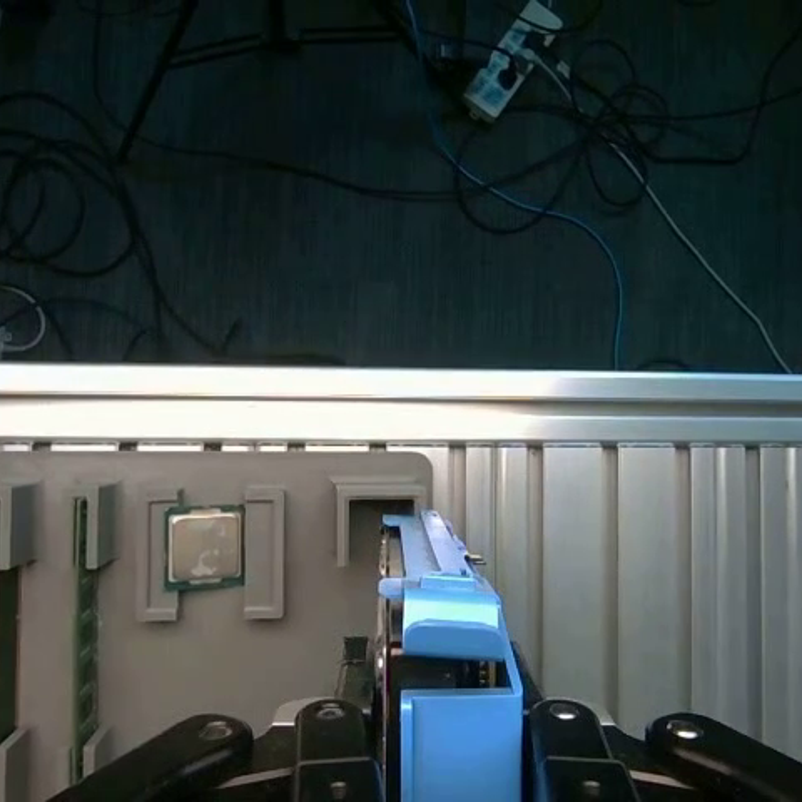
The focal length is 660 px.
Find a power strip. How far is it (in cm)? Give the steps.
Pixel: (497, 82)
Edges: (493, 50), (527, 74)
Size in the image = √((527 − 493)² + (74 − 50)²) = 42 px
True size ≈ 7.5 cm
Depth = focal length × true size ÷ size in the image = 660 × 7.5 ÷ 42 = 117.9 cm
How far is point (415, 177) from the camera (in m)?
1.19
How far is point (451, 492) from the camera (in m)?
0.33
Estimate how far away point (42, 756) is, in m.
0.30
